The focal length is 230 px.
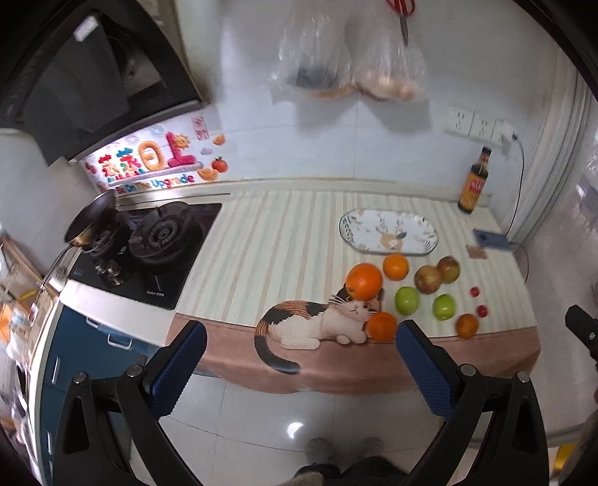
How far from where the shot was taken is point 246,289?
0.517 meters

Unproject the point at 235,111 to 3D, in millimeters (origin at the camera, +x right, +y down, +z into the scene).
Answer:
(-186, -406, 546)

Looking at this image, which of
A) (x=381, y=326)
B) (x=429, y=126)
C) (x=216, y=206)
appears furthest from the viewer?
(x=216, y=206)

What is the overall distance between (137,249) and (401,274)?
73.9cm

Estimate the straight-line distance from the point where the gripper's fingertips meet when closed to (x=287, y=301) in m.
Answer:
0.367

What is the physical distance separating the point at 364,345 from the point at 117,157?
1101 mm

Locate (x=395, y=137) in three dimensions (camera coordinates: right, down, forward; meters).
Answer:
(0.270, -0.330, 0.549)

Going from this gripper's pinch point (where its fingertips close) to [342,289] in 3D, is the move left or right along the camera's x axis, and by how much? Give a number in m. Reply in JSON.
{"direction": "right", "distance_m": 0.093}

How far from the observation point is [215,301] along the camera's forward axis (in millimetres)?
501

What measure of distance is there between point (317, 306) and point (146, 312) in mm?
440

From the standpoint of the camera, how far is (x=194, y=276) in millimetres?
552

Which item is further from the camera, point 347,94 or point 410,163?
point 410,163

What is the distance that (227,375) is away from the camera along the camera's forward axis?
45.3 cm

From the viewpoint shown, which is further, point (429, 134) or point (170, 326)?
point (429, 134)

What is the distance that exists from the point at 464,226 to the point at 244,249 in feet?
2.208

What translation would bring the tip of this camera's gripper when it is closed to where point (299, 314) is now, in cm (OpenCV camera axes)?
(-0.2, 9.1, 33.6)

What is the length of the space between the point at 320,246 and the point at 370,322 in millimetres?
251

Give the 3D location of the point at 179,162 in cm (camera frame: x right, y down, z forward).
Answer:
(-43.6, -32.9, 69.5)

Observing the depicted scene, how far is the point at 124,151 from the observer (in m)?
0.648

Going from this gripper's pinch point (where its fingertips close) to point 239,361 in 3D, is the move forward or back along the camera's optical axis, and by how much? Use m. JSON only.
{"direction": "forward", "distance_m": 0.276}

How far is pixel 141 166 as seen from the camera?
706 mm

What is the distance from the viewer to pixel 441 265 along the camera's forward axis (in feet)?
1.515

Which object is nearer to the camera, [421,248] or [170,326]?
[170,326]

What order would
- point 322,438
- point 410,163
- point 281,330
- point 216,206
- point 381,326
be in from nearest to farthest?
point 381,326 → point 281,330 → point 410,163 → point 216,206 → point 322,438

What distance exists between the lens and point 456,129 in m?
0.474

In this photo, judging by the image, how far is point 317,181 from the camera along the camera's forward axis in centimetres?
70.3

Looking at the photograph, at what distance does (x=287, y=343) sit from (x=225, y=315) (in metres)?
0.156
